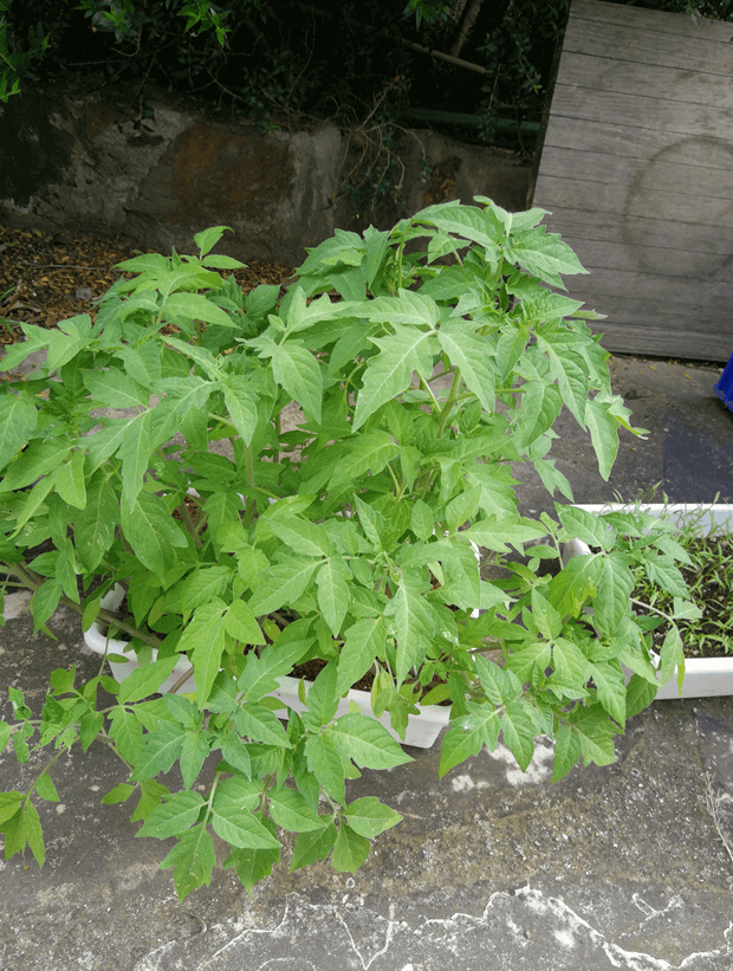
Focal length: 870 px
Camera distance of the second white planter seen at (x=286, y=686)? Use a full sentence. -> The distance between the camera and the second white planter seen at (x=286, y=686) comes out to 100.0 centimetres.
